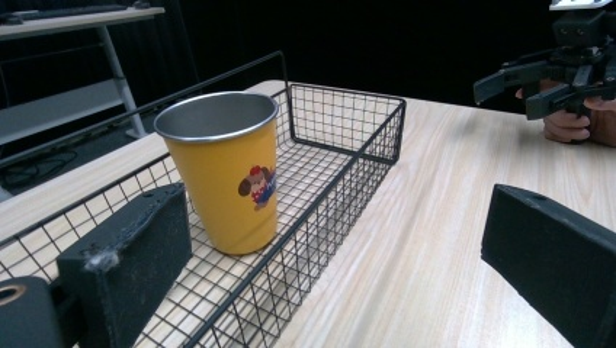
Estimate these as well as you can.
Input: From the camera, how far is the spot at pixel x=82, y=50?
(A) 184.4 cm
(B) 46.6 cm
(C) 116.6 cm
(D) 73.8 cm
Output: (A) 184.4 cm
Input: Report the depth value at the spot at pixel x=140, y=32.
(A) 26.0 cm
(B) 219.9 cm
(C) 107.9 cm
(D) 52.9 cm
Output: (B) 219.9 cm
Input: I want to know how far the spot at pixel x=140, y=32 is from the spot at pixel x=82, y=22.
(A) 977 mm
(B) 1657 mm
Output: (A) 977 mm
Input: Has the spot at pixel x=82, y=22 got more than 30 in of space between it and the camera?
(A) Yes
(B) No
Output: (A) Yes
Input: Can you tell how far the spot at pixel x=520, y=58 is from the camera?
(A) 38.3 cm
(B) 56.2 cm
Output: (A) 38.3 cm
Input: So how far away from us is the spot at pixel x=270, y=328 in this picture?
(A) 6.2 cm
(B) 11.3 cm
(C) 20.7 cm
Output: (C) 20.7 cm
